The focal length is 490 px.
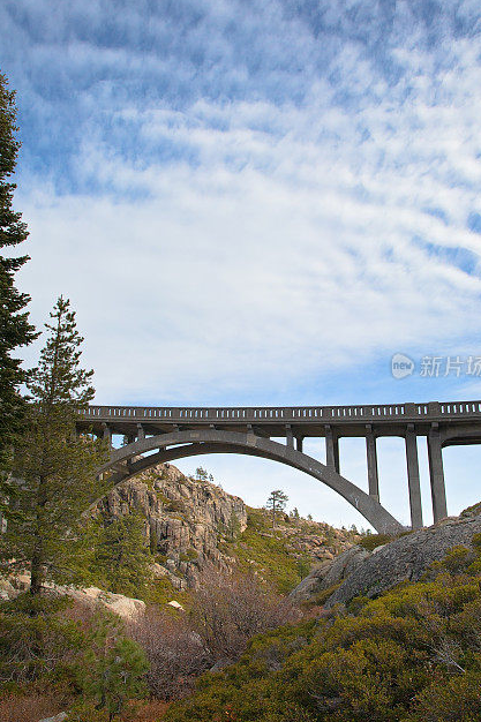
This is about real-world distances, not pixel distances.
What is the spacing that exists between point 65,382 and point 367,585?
1178cm

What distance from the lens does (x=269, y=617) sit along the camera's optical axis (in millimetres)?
13364

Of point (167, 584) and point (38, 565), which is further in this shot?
point (167, 584)

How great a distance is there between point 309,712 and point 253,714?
4.24 ft

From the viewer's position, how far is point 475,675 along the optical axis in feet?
16.4

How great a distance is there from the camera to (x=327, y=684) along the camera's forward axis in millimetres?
6777

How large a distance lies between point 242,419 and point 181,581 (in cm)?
2411

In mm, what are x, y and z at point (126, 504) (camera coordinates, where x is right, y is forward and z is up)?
(-11306, 49758, -14365)

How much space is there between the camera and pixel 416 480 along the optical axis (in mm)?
23784

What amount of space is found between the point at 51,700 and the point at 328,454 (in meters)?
16.8

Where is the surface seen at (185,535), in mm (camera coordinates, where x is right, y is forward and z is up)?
(-5670, 51332, -18140)

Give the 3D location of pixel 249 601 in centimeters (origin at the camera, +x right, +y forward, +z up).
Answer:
(27, 1380, -676)

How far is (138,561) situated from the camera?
35082 mm

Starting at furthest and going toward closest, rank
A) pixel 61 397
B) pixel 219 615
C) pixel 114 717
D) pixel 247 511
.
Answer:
pixel 247 511 → pixel 61 397 → pixel 219 615 → pixel 114 717

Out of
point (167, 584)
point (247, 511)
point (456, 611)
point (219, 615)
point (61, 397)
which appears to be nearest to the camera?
point (456, 611)

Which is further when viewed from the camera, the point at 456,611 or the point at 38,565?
the point at 38,565

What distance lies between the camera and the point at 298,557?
2278 inches

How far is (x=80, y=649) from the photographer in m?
14.0

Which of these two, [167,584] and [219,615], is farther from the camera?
[167,584]

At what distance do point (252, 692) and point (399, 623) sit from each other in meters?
2.80

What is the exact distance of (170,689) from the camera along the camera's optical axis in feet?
39.5

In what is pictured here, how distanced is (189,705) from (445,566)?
18.2ft

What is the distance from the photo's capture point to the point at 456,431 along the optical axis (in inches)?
962
